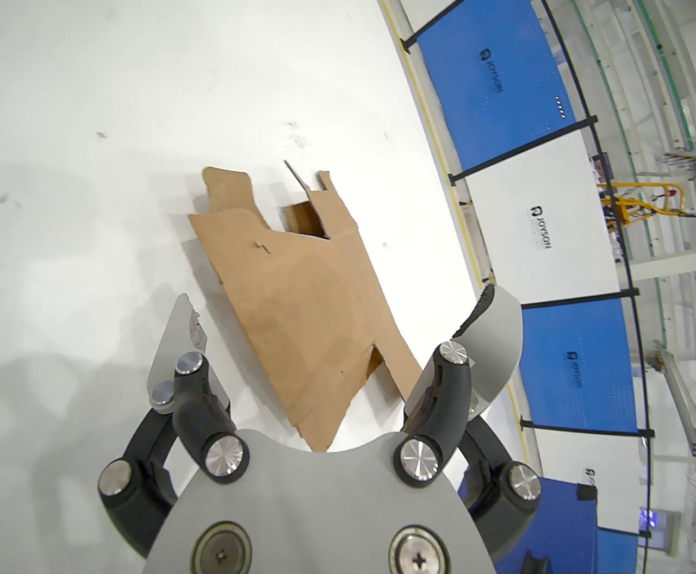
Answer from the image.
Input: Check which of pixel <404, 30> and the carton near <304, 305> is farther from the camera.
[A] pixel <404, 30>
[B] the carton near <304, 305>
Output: A
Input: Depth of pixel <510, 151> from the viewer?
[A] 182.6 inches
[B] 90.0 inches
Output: B
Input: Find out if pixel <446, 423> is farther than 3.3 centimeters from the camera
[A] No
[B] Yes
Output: B
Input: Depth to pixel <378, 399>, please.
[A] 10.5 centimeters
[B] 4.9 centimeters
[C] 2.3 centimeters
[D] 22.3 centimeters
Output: D
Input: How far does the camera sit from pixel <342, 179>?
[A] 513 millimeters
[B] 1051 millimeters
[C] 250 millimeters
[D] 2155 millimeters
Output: C
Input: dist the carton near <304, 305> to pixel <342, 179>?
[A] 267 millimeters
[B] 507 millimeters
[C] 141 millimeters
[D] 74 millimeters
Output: C
